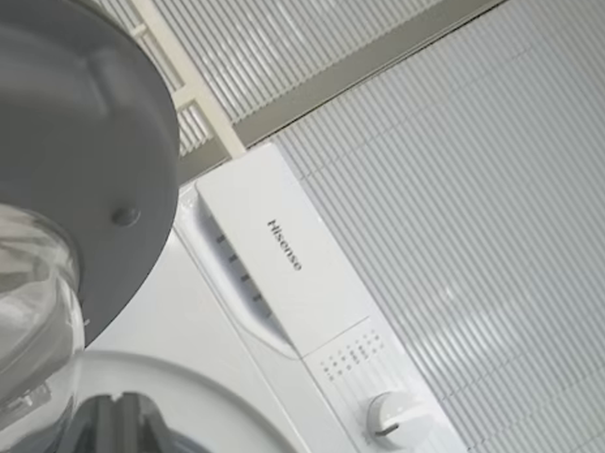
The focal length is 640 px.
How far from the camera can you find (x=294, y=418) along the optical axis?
1.883 ft

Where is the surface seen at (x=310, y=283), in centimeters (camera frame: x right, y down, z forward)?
(0.7, 5.4, 61.5)

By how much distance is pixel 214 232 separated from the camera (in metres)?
0.606

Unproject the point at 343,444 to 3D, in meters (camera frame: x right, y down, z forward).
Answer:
(0.038, 0.195, 0.582)

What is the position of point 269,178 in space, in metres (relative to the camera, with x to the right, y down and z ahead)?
(-0.032, -0.043, 0.630)

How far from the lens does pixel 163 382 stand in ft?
1.812

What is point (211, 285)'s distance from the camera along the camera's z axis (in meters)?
0.587

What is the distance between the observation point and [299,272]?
614 mm

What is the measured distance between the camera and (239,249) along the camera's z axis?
60.2 centimetres

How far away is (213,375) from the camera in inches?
22.06

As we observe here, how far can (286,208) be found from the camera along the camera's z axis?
0.630 metres

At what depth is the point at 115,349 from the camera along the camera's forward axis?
0.537 meters
